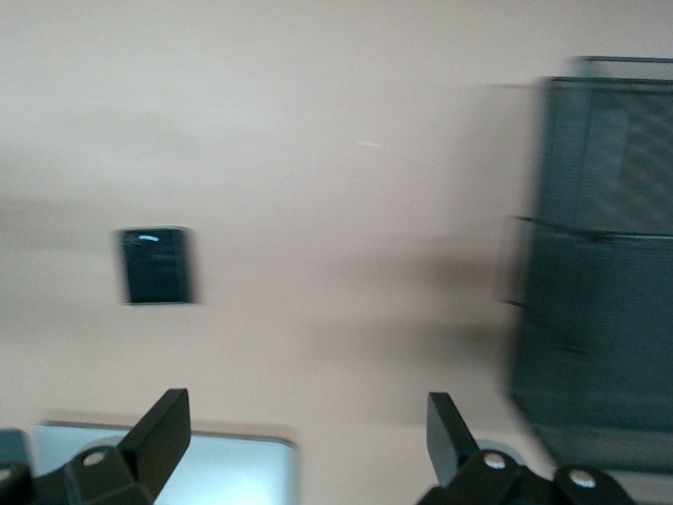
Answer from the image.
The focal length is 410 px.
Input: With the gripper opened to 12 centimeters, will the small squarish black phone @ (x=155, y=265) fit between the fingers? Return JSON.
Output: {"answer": true}
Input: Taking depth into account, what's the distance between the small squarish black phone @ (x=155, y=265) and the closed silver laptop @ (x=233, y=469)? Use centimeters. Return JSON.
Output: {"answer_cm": 25.6}
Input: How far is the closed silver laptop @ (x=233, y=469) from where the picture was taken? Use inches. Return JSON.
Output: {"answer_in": 18.7}
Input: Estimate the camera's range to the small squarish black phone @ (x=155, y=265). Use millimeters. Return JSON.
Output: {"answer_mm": 443}
